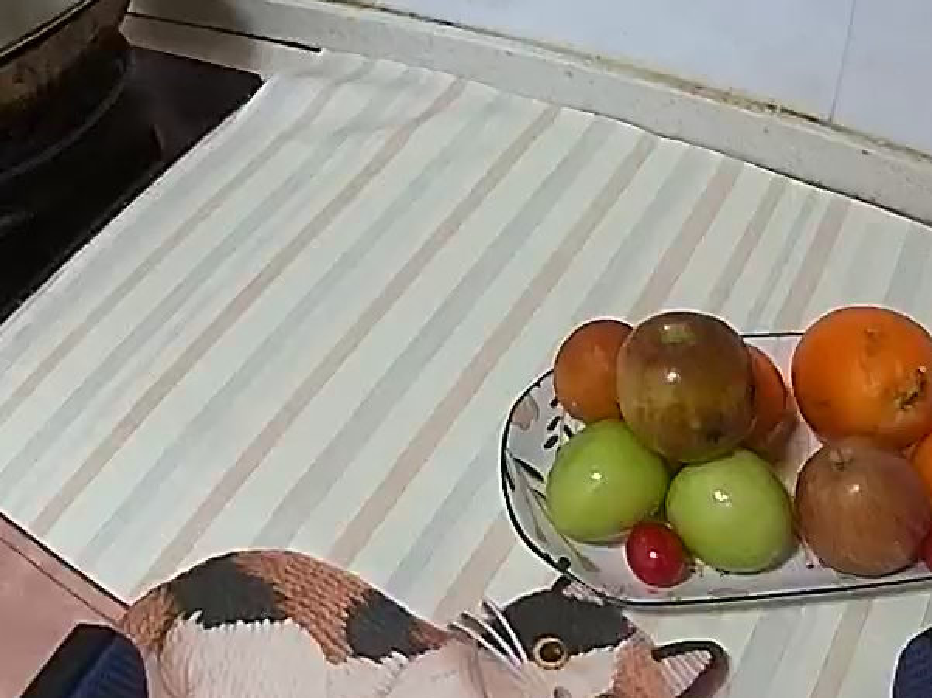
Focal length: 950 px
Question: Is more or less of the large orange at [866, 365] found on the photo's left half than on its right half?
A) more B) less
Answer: B

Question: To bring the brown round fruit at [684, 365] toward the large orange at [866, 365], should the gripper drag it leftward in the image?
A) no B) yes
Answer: A

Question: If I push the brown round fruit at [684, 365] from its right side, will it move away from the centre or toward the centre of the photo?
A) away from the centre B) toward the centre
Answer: B

